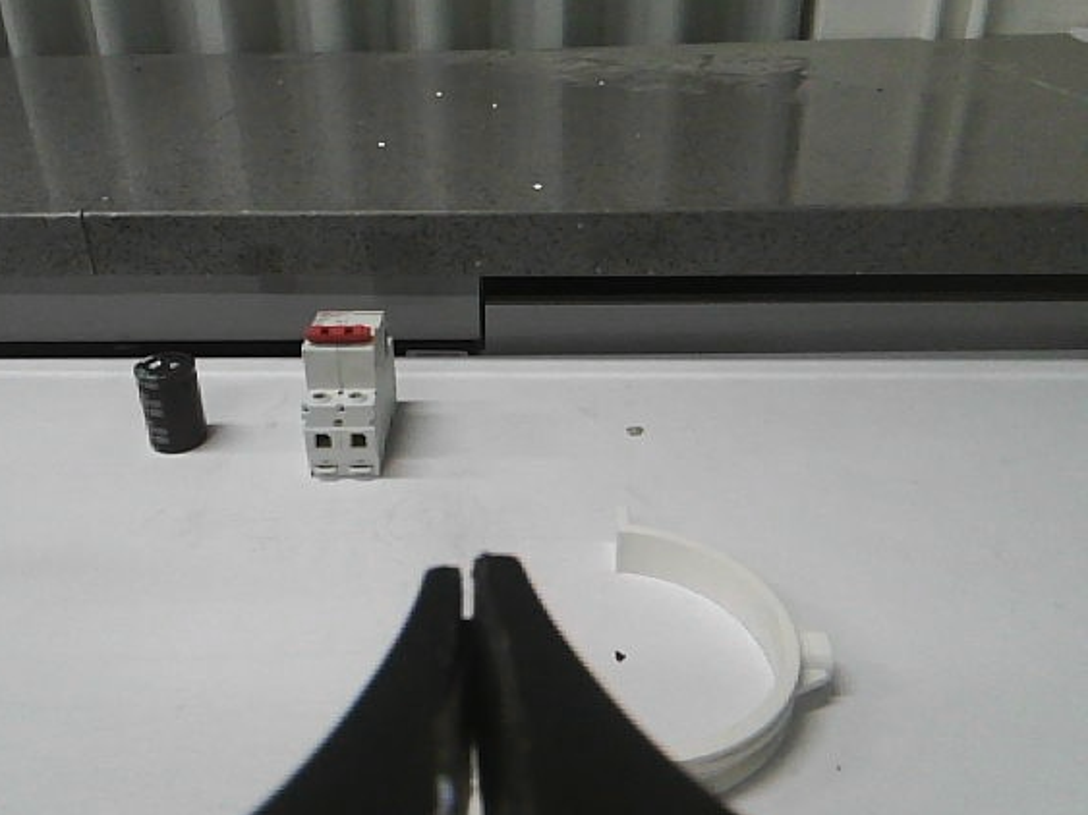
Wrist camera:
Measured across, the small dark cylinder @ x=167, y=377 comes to 2.8cm.
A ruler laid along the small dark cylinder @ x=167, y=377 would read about 5.1cm.
